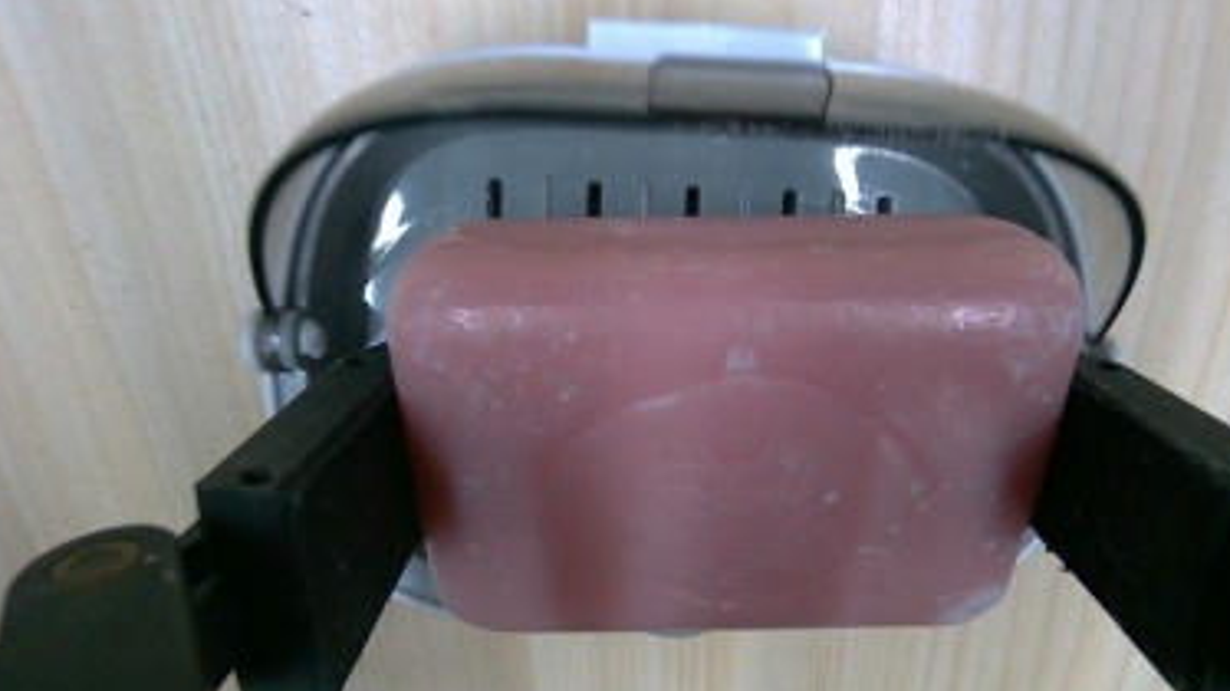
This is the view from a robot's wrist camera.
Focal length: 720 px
Need the pink soap bar at <731, 406>'s length.

2.9 inches.

